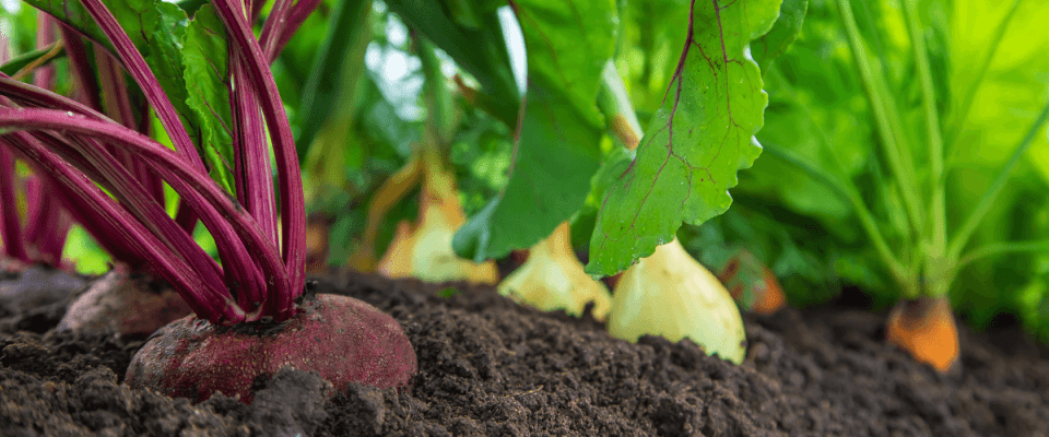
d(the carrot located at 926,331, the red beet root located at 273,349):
297 mm
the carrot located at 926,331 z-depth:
314 mm
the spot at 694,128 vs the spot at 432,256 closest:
The spot at 694,128
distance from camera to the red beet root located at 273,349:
170 mm
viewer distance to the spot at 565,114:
247 mm
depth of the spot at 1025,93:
336 mm
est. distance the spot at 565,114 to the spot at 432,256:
129 mm
